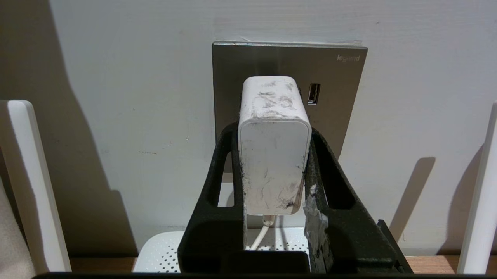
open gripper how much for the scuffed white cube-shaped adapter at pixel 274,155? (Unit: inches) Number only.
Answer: 1.2
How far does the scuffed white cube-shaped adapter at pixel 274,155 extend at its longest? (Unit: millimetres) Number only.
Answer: 72
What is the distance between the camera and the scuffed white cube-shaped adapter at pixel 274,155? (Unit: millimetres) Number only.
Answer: 108
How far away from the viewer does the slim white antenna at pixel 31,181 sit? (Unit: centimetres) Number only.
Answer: 11.0
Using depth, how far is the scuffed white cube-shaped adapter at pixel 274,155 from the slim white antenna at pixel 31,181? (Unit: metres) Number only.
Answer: 0.107
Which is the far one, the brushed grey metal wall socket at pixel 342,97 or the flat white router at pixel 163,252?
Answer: flat white router
